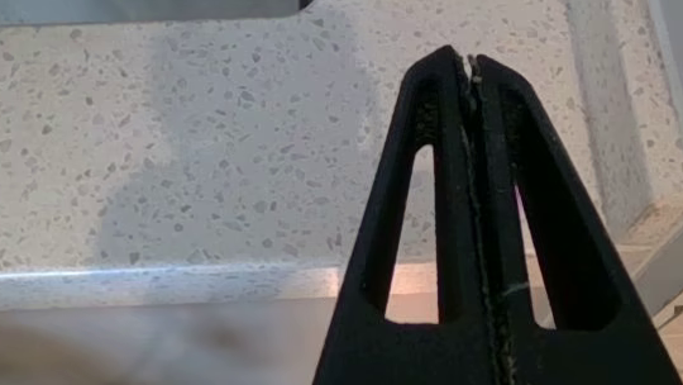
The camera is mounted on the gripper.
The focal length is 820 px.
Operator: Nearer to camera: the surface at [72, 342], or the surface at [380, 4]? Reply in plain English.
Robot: The surface at [380, 4] is closer to the camera.
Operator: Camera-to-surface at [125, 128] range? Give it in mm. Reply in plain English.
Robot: Approximately 306 mm.
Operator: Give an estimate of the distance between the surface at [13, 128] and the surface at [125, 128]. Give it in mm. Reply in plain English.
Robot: Around 41 mm.
